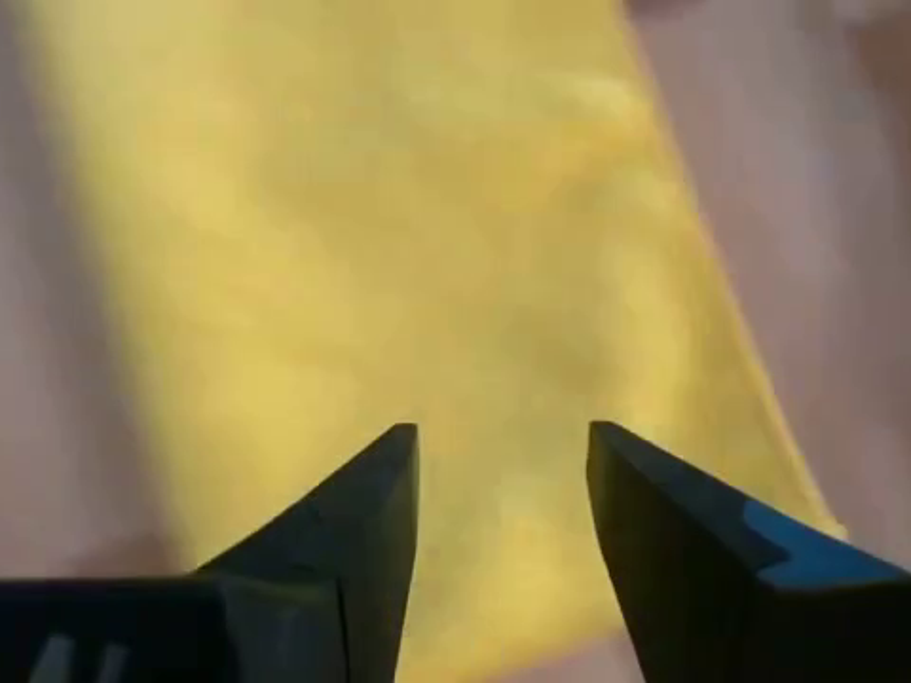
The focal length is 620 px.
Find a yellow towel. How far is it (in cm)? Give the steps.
Pixel: (399, 243)
Endpoints: (132, 376), (692, 207)
Size in the image = √((692 - 132)² + (376 - 207)²) = 585 px
Actual size ≈ 16.1 cm
Depth = focal length · actual size / size in the image = 620 · 16.1 / 585 = 17.1 cm
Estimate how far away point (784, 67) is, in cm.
18.5
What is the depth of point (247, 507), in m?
0.160
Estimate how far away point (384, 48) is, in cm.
17.0
